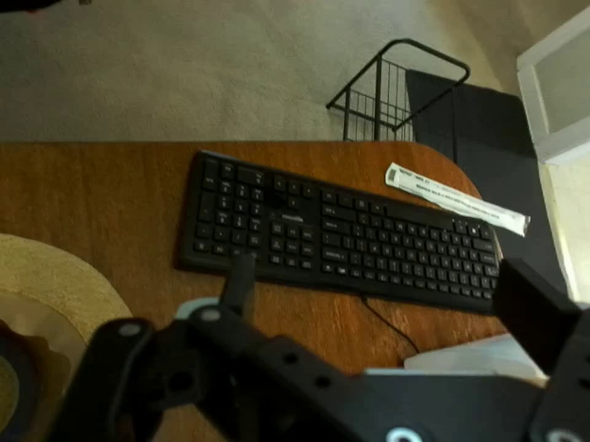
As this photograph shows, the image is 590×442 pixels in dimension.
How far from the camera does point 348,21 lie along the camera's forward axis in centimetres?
176.3

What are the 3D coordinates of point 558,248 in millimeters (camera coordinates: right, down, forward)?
(1132, 118, 1959)

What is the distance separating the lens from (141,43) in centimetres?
135.9

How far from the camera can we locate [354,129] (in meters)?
1.618

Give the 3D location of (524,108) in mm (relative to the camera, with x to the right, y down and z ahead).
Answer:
(1075, -526, 2134)

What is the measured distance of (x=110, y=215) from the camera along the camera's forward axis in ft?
1.499

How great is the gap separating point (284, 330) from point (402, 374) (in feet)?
1.356

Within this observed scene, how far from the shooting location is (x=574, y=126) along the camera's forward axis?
193.9 centimetres

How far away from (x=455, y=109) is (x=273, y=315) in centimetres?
167.8

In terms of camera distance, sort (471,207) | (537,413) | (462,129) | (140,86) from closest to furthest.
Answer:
(537,413) < (471,207) < (140,86) < (462,129)

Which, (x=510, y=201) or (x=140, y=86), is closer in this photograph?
(x=140, y=86)

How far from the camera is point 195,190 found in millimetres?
489

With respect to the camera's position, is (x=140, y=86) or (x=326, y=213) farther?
(x=140, y=86)

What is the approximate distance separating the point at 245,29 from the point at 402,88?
0.657 meters

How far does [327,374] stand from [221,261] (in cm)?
39.4

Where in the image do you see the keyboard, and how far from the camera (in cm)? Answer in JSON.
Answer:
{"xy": [343, 238], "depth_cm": 54.5}

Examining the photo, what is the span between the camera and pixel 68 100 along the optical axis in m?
1.222

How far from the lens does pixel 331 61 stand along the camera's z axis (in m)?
1.666
